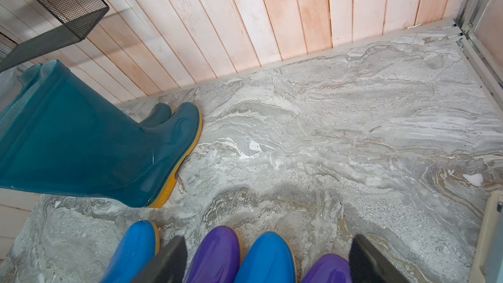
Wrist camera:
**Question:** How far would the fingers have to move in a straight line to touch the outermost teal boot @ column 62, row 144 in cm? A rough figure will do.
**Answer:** That's about 35 centimetres.

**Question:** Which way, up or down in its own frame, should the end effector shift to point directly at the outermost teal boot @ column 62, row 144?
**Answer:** It's down in the gripper's frame.

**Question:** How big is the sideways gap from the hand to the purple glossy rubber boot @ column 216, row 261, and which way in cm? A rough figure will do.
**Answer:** 8 centimetres to the left or so.

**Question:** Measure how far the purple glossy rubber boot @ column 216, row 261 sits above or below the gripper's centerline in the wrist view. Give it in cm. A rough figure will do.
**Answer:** Estimate: 22 centimetres down.

